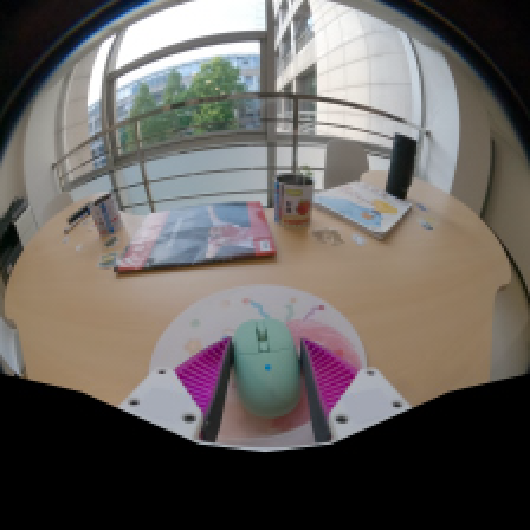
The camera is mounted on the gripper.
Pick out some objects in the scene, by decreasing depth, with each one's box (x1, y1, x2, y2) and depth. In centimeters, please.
gray chair: [324, 140, 369, 189], 115.1 cm
black cylindrical speaker: [386, 135, 416, 199], 48.5 cm
white book: [315, 182, 412, 239], 42.4 cm
red and gray magazine: [114, 201, 277, 272], 35.9 cm
tin can: [90, 194, 123, 237], 35.4 cm
tin can: [274, 173, 315, 227], 33.3 cm
round mouse pad: [149, 284, 367, 447], 23.0 cm

